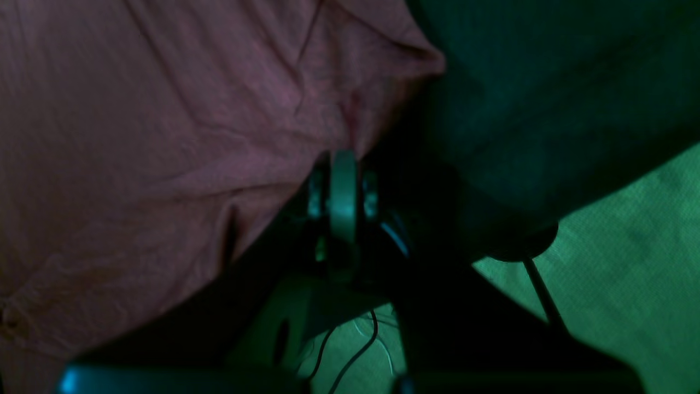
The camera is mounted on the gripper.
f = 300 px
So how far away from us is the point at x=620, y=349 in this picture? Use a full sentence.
Looking through the camera, the point at x=620, y=349 is about 790 mm away.
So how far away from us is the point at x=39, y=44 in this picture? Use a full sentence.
Looking through the camera, the point at x=39, y=44 is about 187 mm away.
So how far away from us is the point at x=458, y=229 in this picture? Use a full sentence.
Looking through the camera, the point at x=458, y=229 is about 137 mm away.
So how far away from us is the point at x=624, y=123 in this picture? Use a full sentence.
Looking through the camera, the point at x=624, y=123 is about 110 mm away.
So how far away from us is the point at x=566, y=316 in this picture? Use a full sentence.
Looking through the camera, the point at x=566, y=316 is about 815 mm away.
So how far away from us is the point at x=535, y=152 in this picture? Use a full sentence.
Looking through the camera, the point at x=535, y=152 is about 123 mm away.
